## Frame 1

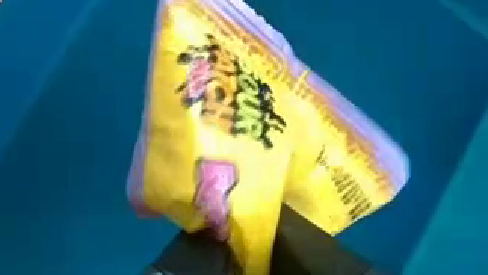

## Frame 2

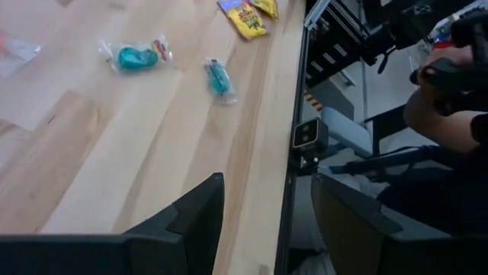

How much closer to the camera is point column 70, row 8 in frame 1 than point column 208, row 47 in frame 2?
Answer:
7.5 inches.
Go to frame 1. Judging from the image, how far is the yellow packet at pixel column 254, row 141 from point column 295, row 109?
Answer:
0.6 inches.
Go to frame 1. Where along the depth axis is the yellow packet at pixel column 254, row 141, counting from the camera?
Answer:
3.6 inches.
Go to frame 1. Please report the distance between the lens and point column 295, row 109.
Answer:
4.0 inches.
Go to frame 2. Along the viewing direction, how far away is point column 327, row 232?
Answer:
3.5 inches.
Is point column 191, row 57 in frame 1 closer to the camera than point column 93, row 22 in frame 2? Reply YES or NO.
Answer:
YES.
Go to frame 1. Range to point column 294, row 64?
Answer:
4.3 inches.
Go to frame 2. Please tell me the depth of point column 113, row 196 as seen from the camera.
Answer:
8.5 inches.
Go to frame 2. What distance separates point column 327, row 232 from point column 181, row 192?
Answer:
7.6 inches.
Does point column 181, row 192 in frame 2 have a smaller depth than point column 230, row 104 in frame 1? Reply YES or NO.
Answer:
NO.
